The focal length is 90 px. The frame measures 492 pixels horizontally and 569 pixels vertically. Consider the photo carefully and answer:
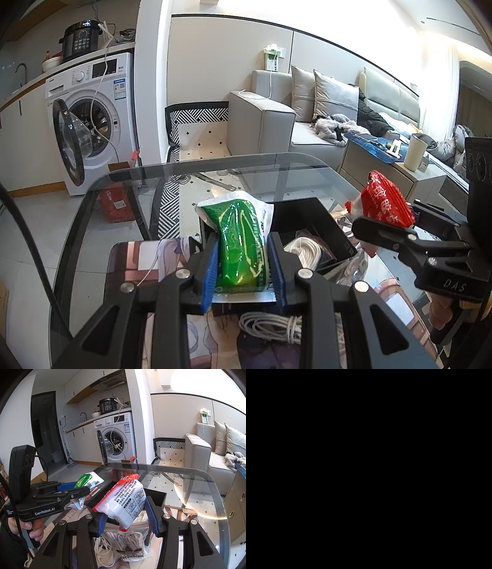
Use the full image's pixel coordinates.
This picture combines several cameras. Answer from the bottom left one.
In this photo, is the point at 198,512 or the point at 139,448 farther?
the point at 139,448

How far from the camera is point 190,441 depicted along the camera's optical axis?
0.737 meters

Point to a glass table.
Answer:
[200,492]

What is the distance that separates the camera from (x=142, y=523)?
0.122 meters

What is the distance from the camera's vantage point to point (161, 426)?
1.323 m

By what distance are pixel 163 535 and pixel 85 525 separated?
6.4 cm

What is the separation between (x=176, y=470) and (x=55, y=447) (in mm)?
3333

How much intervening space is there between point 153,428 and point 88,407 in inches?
64.52

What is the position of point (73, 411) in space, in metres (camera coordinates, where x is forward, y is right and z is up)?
(1.713, -1.423, 1.666)

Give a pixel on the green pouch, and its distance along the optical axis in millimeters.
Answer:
(83,480), 179 millimeters

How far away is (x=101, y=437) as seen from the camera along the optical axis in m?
0.930

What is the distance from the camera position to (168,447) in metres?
1.430

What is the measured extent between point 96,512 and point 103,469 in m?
0.528

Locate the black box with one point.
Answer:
(157, 497)

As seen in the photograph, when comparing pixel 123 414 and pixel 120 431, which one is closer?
pixel 123 414

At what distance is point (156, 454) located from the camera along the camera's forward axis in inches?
62.38

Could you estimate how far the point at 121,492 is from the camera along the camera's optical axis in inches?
3.77

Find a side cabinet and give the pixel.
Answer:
[235, 507]

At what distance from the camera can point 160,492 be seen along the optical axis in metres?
0.224

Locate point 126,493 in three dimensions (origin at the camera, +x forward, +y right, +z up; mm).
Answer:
(96, -1, -19)
